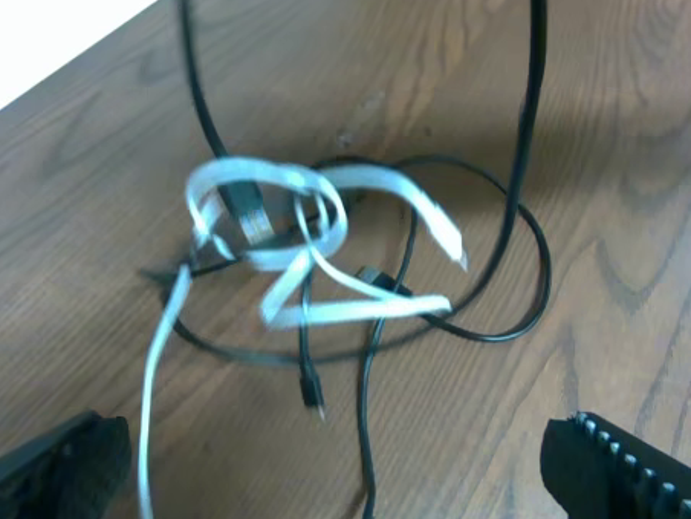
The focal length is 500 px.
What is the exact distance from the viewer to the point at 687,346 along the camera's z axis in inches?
13.04

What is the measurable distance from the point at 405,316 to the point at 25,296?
27.4 centimetres

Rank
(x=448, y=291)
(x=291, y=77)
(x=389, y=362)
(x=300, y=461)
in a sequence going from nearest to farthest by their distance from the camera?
1. (x=300, y=461)
2. (x=389, y=362)
3. (x=448, y=291)
4. (x=291, y=77)

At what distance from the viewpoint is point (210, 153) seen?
0.435 meters

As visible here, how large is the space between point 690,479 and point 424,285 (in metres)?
0.290

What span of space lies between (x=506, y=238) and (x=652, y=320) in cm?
11.3

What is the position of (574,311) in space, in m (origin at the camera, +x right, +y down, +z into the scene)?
(0.159, 0.036, 0.347)

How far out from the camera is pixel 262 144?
441 millimetres

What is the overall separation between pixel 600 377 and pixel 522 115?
25.1 cm

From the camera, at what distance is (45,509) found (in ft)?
0.259

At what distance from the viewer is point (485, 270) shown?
14.41 inches

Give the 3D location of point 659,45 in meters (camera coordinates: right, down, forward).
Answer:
(0.329, -0.224, 0.521)

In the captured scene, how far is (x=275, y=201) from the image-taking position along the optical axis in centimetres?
40.4

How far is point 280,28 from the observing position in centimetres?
54.2

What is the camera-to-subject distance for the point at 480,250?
37.6cm

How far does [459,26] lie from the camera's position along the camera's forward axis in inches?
21.30

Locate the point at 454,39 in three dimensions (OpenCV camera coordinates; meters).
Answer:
(0.116, -0.233, 0.528)

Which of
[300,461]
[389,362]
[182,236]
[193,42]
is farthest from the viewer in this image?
[193,42]

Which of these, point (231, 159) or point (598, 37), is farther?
point (598, 37)

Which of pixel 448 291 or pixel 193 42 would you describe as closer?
pixel 448 291

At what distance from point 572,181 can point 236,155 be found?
0.938ft

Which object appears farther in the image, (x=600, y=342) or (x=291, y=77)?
(x=291, y=77)

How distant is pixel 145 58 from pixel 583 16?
47.7 cm
